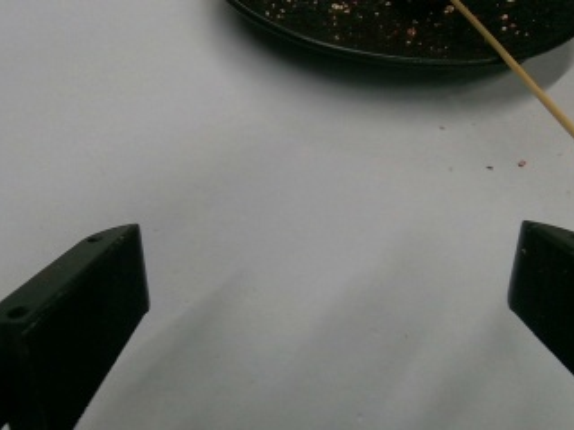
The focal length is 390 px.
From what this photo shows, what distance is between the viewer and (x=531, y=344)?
0.118 m

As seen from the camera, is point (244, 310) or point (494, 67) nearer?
point (244, 310)

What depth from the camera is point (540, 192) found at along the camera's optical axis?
150 millimetres

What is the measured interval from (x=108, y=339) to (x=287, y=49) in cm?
16.8

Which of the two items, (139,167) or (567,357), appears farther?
(139,167)

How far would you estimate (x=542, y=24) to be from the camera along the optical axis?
0.600 feet

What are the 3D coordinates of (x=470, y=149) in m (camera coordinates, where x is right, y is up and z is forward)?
(0.077, 0.027, 0.163)

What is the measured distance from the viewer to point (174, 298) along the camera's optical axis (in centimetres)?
12.4

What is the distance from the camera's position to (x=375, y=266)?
13.2cm

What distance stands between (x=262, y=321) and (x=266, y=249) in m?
0.025

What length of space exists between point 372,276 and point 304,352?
0.111 feet

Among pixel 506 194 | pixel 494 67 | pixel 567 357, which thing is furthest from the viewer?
pixel 494 67

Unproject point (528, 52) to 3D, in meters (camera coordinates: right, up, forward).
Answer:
(0.103, 0.069, 0.164)

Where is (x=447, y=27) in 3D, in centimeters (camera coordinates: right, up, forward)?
(8.0, 9.3, 19.2)

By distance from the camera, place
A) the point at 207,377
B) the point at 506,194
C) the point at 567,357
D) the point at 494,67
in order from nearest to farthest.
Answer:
the point at 567,357 → the point at 207,377 → the point at 506,194 → the point at 494,67

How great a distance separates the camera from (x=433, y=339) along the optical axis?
11.8cm

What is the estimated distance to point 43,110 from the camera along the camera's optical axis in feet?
0.559

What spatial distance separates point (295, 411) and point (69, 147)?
0.133 m

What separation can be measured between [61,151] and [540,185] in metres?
0.192

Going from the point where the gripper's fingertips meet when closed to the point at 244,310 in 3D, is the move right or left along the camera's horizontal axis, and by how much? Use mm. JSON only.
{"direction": "left", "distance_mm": 23}

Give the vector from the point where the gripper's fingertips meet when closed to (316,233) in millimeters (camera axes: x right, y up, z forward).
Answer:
(1, 1, 25)

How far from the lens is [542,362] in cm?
11.5

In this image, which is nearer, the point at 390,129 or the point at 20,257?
the point at 20,257

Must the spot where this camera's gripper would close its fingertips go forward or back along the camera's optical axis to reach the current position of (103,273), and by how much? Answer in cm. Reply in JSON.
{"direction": "back", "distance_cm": 3.9}

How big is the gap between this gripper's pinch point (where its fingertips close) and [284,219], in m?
0.031

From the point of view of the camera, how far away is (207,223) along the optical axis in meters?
0.140
